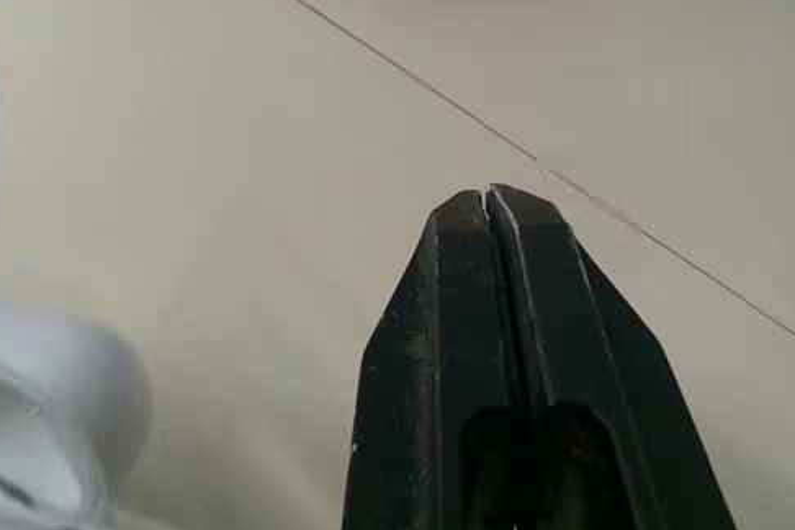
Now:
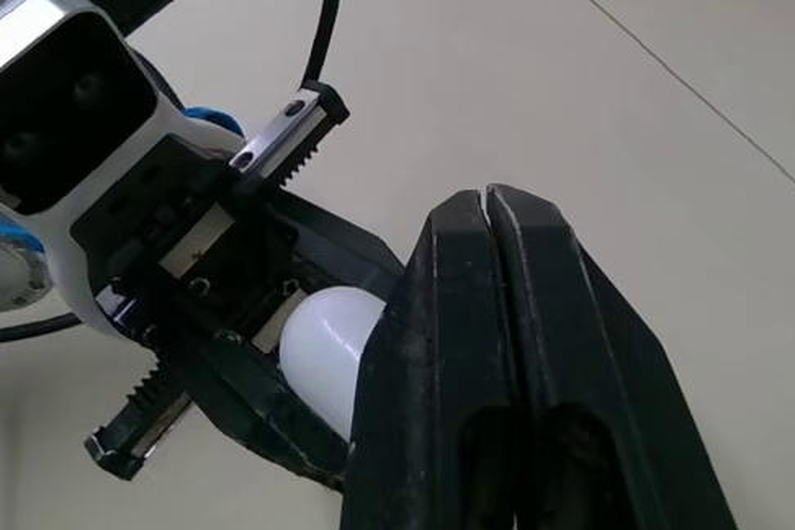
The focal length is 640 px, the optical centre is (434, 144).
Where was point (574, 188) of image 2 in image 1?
[367, 241]
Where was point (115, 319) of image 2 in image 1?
out of view
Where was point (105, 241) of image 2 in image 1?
out of view
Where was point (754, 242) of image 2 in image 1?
hidden
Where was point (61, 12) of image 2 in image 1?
out of view
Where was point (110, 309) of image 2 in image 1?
out of view
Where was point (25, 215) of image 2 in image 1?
out of view
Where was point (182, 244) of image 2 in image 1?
out of view
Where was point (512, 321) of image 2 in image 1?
on the gripper
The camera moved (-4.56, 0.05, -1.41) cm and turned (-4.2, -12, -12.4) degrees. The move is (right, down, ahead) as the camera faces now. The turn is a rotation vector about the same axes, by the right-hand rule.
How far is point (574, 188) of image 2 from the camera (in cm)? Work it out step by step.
In image 1: (367, 241)
Lens distortion: small
Corrected for the turn = (367, 241) rotated by (4.2, 12, 12.4) degrees = (486, 191)
Parallax in x = 486 - 574 = -88 px
Pixels from centre = 486 - 434 = 52 px
Depth = (focal length × move right - pixels from centre × move ahead) / parallax = (640 × (-4.56) - 52 × (-1.41)) / (-88) = (-2918.4 - (-73.32)) / (-88) = -2845.08 / (-88) = 32.3 cm
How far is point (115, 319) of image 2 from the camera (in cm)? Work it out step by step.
In image 1: out of view, so can't triangulate
Depth by eye ≈ 15.3 cm
